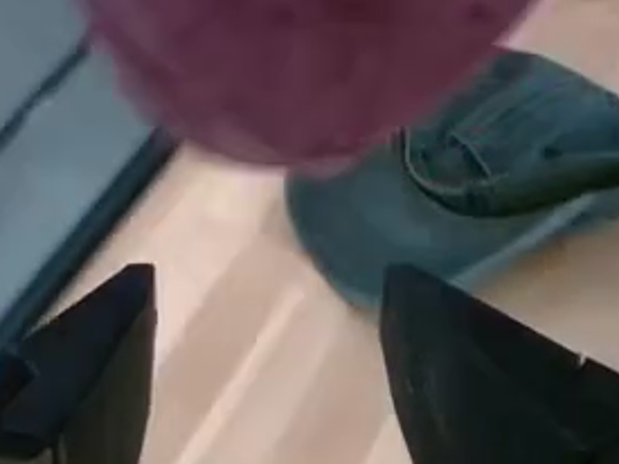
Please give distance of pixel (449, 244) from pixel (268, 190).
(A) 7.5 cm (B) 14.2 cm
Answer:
B
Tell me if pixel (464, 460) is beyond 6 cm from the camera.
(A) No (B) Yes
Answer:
B
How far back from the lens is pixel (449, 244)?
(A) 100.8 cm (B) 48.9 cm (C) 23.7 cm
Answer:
B
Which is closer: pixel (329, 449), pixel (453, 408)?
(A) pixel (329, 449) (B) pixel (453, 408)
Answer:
B
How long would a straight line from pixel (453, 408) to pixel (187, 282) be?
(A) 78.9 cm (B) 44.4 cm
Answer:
B
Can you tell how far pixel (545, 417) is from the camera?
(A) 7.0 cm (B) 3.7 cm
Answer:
A
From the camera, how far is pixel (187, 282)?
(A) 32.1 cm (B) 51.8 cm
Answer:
B
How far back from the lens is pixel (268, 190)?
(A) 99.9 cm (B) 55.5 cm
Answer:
B
